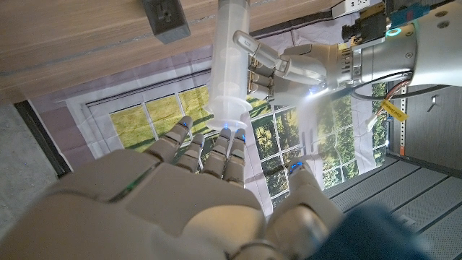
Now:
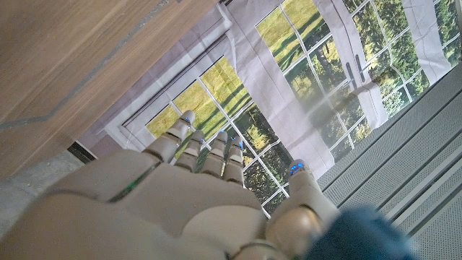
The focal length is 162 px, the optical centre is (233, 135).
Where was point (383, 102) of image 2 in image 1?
[323, 174]
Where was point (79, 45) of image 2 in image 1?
[67, 37]
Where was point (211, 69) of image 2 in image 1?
[191, 91]
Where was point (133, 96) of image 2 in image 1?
[108, 83]
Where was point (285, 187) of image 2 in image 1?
hidden
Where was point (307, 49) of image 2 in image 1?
[275, 109]
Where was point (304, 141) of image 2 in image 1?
[252, 183]
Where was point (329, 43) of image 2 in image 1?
[292, 112]
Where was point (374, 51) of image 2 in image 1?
[324, 132]
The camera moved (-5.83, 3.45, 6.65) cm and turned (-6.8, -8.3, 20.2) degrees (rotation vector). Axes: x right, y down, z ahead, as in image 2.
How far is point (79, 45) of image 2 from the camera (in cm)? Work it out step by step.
In image 1: (67, 37)
Lens distortion: small, but non-square pixels can throw off triangulation
Depth by eye ≈ 24.4 cm
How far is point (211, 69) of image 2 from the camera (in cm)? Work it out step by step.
In image 1: (191, 91)
Lens distortion: small, but non-square pixels can throw off triangulation
Depth by eye ≈ 59.3 cm
